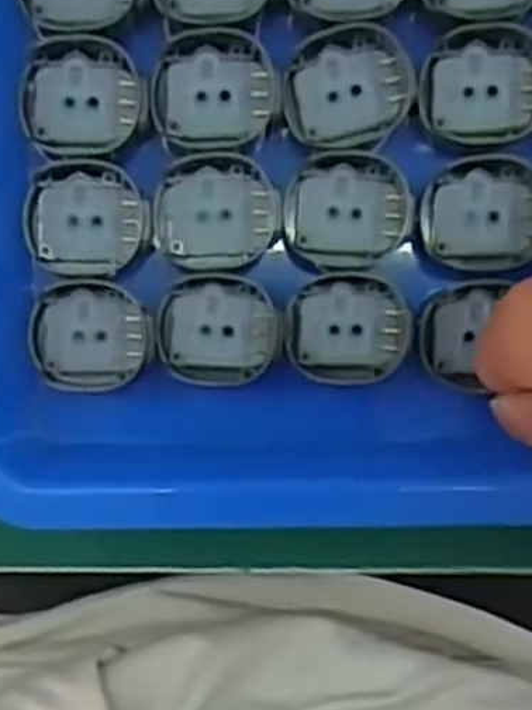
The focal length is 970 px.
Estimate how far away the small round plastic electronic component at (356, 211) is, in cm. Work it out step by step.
Endpoints: (283, 212), (413, 212)
Real size ≈ 2.9 cm
Size in the image = 413 − 283 = 130 px
Distance = focal length × real size / size in the image = 970 × 2.9 / 130 = 21.6 cm
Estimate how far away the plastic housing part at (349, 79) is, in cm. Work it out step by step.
Endpoints: (283, 86), (414, 86)
Real size ≈ 2.9 cm
Size in the image = 414 − 283 = 131 px
Distance = focal length × real size / size in the image = 970 × 2.9 / 131 = 21.5 cm
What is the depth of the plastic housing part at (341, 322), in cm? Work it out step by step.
Endpoints: (287, 329), (411, 329)
Real size ≈ 2.9 cm
Size in the image = 411 − 287 = 124 px
Distance = focal length × real size / size in the image = 970 × 2.9 / 124 = 22.7 cm
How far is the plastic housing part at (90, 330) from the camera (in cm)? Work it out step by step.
Endpoints: (29, 336), (151, 336)
Real size ≈ 2.8 cm
Size in the image = 151 − 29 = 122 px
Distance = focal length × real size / size in the image = 970 × 2.8 / 122 = 22.3 cm
